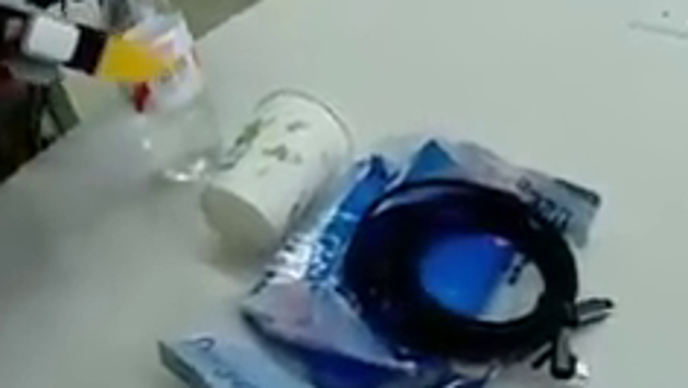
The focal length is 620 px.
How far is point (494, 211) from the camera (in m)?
0.320
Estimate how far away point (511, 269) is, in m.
0.303
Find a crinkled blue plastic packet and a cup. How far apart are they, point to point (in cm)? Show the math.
Crinkled blue plastic packet: at (304, 383), depth ≈ 27.4 cm
Cup: at (292, 150), depth ≈ 34.3 cm
Offset across the image ≈ 11.7 cm
Depth offset = 34.3 - 27.4 = 6.9 cm
Total distance = √(offset across the image² + depth offset²) = √(11.7² + 6.9²) = 13.6 cm
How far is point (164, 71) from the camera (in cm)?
37.2
